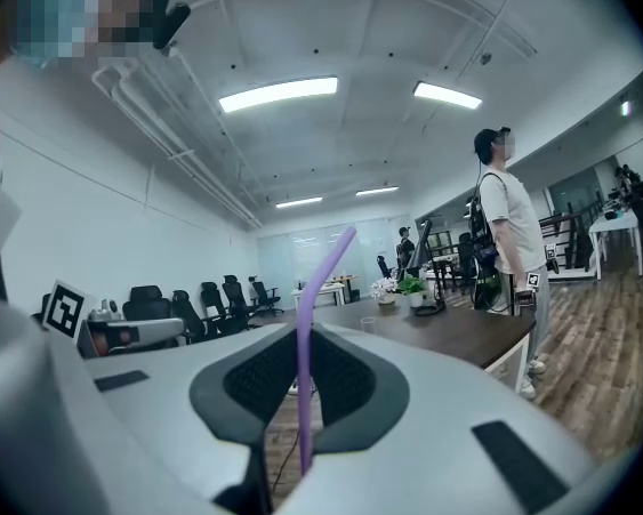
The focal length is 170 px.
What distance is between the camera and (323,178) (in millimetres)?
4414

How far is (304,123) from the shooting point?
267.4cm

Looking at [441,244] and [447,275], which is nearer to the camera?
[447,275]

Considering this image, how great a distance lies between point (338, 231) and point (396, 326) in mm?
4633

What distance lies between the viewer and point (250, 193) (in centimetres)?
442.3

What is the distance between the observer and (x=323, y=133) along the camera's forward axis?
3.012 metres

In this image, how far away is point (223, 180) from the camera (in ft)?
11.300

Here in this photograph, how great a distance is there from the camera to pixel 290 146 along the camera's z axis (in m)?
3.242

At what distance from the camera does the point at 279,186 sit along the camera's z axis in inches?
173.74

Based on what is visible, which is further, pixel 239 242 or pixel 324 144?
pixel 239 242

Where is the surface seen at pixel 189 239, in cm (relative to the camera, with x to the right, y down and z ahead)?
(-220.2, -27.5, 240.5)

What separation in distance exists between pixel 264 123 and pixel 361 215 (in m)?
3.851

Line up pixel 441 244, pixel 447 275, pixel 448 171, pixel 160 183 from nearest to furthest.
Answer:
1. pixel 160 183
2. pixel 448 171
3. pixel 447 275
4. pixel 441 244

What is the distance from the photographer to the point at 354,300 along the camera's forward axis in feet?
15.333

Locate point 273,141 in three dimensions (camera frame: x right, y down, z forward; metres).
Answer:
(-0.944, -2.338, 2.940)

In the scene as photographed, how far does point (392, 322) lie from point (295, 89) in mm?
2127

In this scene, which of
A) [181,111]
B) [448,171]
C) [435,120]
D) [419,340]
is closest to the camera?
[419,340]

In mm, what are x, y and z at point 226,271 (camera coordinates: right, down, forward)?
(-2102, 330, 3523)

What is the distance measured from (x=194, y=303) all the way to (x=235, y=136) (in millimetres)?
3046

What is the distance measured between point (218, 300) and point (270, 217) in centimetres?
329.3

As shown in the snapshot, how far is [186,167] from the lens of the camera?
1.864 meters

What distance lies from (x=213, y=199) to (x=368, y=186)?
4.550 m

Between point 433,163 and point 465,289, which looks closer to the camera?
point 465,289
